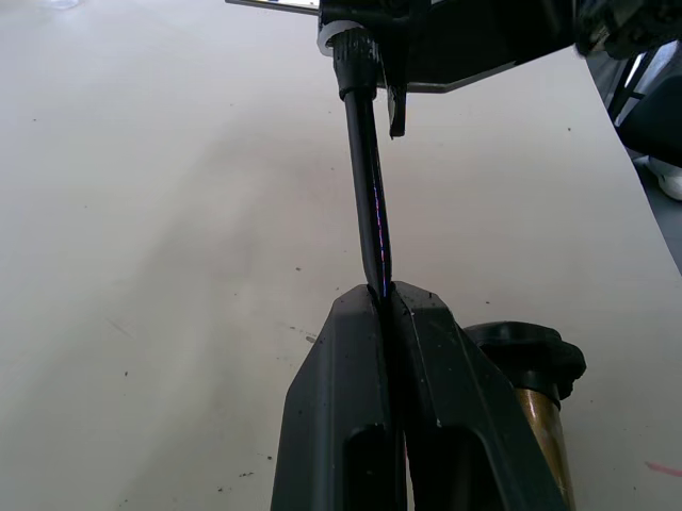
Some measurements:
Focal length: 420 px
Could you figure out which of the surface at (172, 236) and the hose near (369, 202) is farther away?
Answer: The more distant is the surface at (172, 236).
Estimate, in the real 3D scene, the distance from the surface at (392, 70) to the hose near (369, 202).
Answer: 1.5 inches or so.
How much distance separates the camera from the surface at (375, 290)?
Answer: Somewhere near 3.9 inches.
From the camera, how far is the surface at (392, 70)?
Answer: 4.3 inches, roughly.
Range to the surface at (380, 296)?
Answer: 3.8 inches from the camera.
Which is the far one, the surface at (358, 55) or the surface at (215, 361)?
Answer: The surface at (215, 361) sits farther back.
